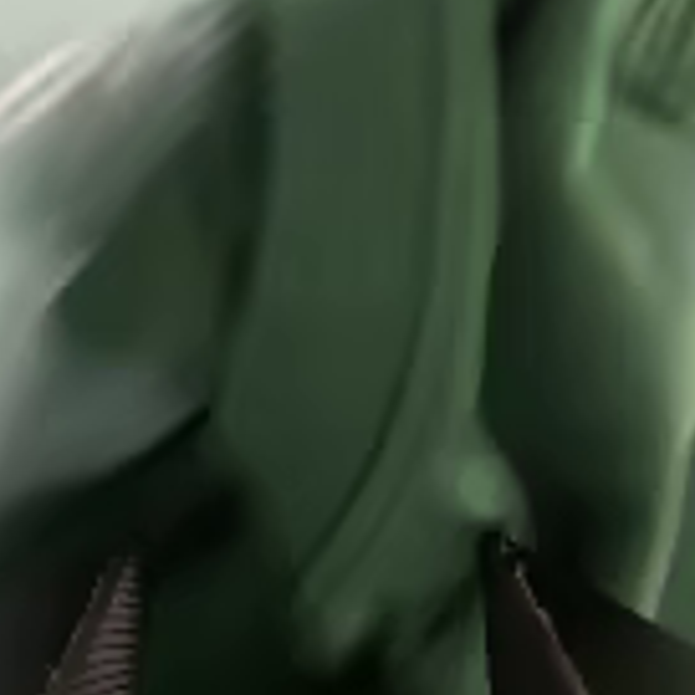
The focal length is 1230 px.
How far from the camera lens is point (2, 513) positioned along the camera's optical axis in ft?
0.66

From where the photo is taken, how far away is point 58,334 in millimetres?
189

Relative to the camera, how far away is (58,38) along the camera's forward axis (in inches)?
6.34

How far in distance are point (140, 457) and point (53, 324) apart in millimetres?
43

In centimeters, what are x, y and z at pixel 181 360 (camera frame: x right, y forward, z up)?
(-2.9, 21.6, -0.2)

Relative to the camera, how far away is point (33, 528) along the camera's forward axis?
0.21m

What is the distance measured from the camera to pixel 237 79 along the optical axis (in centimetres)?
19.1

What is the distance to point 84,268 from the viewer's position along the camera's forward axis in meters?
0.19

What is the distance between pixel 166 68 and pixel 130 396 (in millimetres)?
59

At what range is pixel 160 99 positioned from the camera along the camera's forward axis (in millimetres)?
181

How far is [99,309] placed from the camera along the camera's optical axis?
194 millimetres

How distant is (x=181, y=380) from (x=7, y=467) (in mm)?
37

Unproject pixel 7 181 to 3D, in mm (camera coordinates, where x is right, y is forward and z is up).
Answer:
(-46, 166, 22)

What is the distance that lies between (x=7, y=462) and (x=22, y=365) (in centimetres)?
1.9

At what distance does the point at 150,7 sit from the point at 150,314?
5.3cm

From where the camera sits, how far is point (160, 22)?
174mm

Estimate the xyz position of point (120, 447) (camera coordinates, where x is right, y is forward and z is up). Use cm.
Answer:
(-4.0, 21.6, -1.8)
